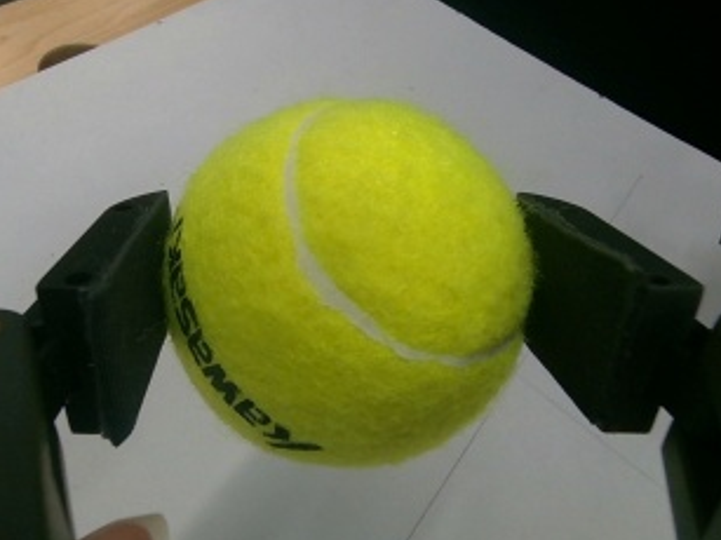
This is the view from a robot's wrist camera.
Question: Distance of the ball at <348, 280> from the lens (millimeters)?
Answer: Its depth is about 78 mm.

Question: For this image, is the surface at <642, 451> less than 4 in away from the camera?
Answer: no

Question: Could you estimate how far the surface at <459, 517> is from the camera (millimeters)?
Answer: Roughly 199 mm from the viewpoint.

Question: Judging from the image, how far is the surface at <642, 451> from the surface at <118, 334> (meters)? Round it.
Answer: My estimate is 0.24 m.

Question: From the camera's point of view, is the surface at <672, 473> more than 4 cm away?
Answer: yes

